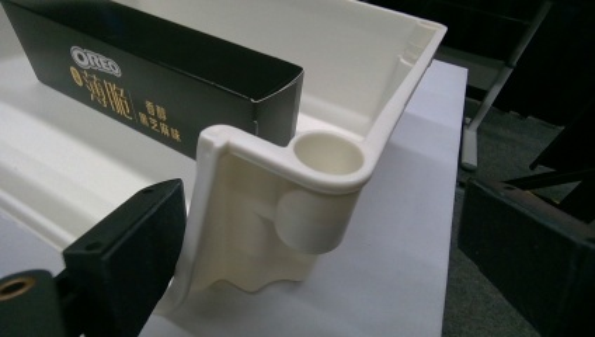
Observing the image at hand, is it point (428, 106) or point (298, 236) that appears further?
point (428, 106)

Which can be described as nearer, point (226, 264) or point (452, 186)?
point (226, 264)

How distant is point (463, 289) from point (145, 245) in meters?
1.203

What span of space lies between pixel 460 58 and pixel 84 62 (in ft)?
6.175

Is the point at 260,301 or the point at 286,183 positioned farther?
the point at 260,301

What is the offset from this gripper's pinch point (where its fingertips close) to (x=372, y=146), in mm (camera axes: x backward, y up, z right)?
(41, 12, 9)

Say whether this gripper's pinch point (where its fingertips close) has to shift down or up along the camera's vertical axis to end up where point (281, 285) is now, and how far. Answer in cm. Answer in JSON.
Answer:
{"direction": "down", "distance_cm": 4.3}

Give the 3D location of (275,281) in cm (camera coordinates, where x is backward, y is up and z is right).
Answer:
(-13.0, -4.8, -0.9)

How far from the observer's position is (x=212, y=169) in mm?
66

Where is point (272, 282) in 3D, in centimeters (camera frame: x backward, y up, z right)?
(-13.0, -4.9, -1.0)

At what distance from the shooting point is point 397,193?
0.619 ft

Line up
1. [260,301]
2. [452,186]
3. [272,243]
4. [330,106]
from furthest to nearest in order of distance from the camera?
1. [330,106]
2. [452,186]
3. [260,301]
4. [272,243]

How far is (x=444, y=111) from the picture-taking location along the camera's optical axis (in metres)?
0.293

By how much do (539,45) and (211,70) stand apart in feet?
7.691

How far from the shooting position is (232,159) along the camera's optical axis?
6.7cm

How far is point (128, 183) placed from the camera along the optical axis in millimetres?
158

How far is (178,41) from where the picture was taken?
16.7 cm

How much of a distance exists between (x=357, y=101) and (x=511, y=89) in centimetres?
228.2

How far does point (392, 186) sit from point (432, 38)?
0.290 feet

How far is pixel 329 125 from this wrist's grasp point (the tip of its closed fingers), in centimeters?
12.9

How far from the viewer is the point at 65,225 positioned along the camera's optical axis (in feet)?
0.428

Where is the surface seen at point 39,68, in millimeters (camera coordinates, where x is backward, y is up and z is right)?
(-205, 68, -174)

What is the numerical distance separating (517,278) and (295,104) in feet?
0.408

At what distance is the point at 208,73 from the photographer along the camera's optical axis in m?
0.144

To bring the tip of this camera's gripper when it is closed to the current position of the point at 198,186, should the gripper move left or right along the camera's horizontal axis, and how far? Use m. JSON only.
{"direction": "left", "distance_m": 0.031}

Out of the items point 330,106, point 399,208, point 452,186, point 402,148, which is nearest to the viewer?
point 399,208

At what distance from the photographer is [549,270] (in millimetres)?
64
